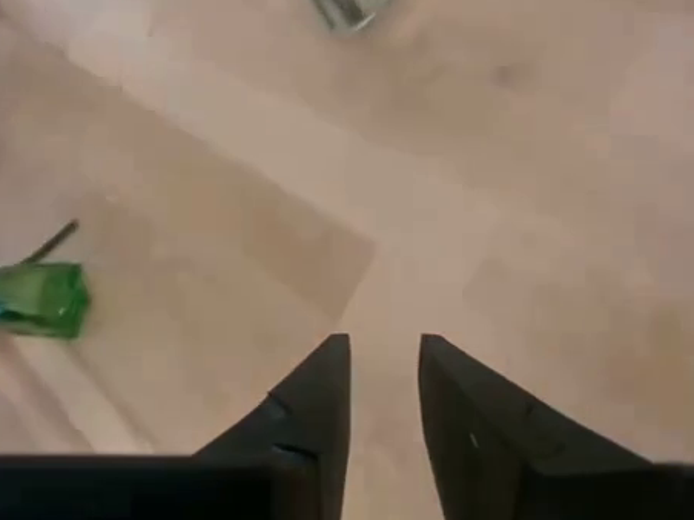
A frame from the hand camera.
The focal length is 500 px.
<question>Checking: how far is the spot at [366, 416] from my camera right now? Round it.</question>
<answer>25 centimeters.</answer>
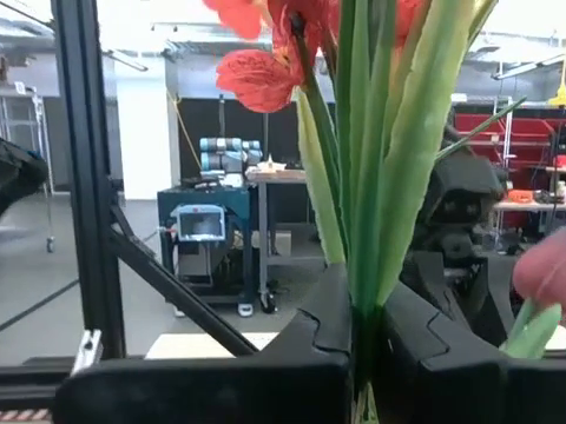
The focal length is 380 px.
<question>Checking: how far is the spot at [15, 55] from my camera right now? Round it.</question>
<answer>398 centimeters.</answer>
